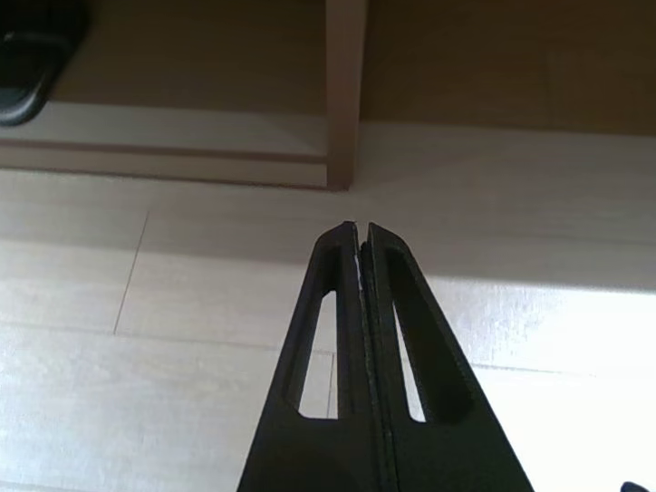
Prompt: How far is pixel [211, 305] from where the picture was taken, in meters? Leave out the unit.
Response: 0.774

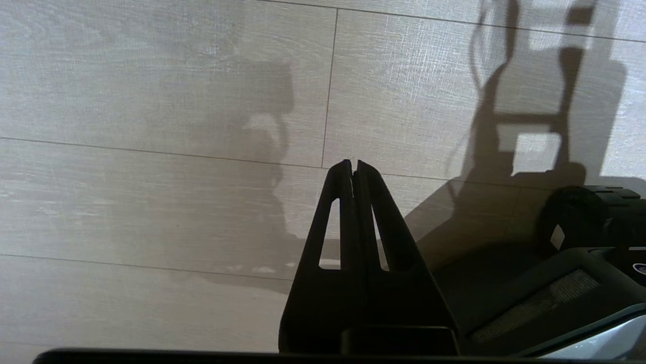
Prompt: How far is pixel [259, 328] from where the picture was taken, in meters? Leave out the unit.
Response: 0.566

